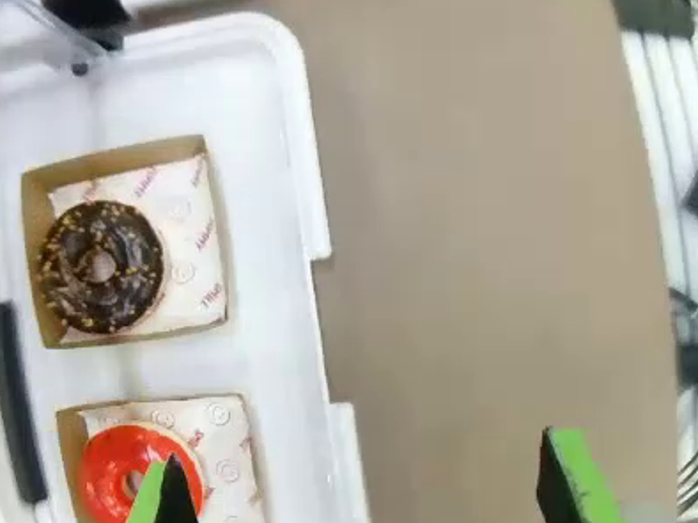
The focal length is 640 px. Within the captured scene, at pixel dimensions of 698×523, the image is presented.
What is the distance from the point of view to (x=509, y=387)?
0.441 meters

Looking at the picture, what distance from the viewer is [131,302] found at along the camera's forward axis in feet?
1.364

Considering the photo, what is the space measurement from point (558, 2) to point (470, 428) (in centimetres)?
32.2

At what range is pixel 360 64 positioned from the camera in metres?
0.447

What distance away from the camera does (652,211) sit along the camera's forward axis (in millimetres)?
439

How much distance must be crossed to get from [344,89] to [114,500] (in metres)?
0.335

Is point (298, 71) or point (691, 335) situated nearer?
point (298, 71)

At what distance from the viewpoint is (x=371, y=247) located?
444 mm

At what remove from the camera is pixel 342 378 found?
44.4 cm

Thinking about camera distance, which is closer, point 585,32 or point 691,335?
point 585,32

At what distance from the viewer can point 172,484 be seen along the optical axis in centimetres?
12.8

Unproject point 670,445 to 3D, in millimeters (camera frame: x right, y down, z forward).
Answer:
(248, 139, 437)

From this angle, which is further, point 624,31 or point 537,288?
point 624,31

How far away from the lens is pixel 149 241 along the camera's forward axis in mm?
421

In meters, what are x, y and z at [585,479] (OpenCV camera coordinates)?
(0.046, 0.041, 0.113)

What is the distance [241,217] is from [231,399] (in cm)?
12.6

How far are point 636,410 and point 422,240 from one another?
20.6 centimetres

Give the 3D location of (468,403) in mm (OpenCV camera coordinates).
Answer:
(85, 99, 442)

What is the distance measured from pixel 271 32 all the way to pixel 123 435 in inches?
11.75

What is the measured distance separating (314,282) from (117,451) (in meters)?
0.181

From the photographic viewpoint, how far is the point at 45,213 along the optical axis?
436 millimetres
